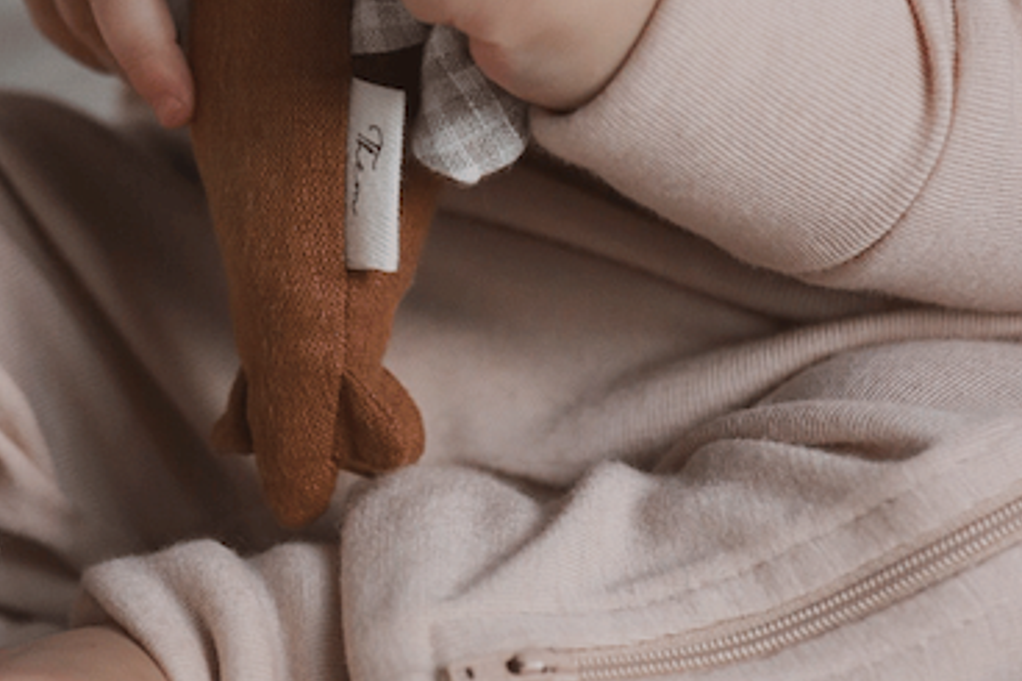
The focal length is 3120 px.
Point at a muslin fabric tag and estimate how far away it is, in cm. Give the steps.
Pixel: (376, 176)
Endpoints: (376, 87), (376, 268)
Apparent span = 268 − 87 = 181 px
Physical span ≈ 2.5 cm
Distance = focal length × physical span / apparent span = 3120 × 2.5 / 181 = 43.1 cm
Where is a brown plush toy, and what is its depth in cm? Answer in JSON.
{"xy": [298, 76], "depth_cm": 43.8}
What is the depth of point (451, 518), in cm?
43.6
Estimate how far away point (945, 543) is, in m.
0.425
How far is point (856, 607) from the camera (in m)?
0.422
